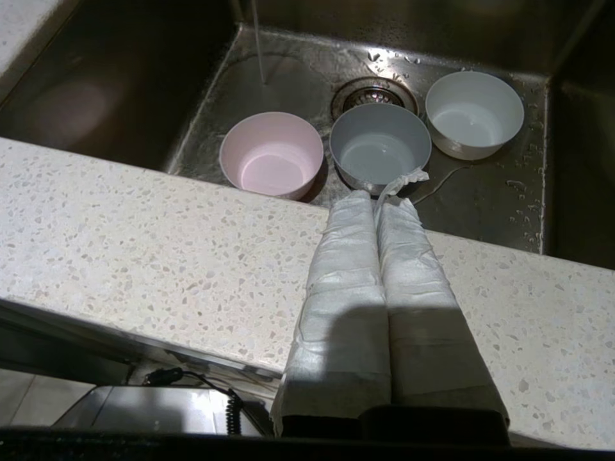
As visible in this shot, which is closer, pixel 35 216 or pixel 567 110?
pixel 35 216

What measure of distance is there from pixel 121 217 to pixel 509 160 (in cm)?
46.1

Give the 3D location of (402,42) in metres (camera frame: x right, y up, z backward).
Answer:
(0.137, 0.270, -0.584)

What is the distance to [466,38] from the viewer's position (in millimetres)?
548

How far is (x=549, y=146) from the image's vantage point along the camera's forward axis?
0.51m

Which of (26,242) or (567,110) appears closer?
(26,242)

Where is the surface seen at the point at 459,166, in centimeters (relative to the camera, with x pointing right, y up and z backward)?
(19.2, 8.0, -51.1)

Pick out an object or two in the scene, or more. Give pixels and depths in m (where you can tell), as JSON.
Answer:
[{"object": "counter", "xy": [113, 243], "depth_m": 0.227}, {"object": "drain strainer", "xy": [375, 96]}, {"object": "pink bowl", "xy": [271, 153], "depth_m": 0.534}, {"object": "pale blue bowl", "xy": [380, 145], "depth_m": 0.529}, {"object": "white bowl", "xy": [475, 114], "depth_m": 0.529}]

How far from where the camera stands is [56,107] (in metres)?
0.37

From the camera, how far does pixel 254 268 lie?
0.720 feet

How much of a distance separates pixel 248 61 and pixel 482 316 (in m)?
0.54

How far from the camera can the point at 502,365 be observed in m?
0.19

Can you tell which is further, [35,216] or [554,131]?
[554,131]

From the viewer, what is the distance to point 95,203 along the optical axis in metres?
0.24

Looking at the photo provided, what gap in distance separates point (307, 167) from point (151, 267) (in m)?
0.32

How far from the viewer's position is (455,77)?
0.52 m

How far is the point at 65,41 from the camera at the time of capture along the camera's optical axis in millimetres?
369

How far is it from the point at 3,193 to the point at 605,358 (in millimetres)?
336
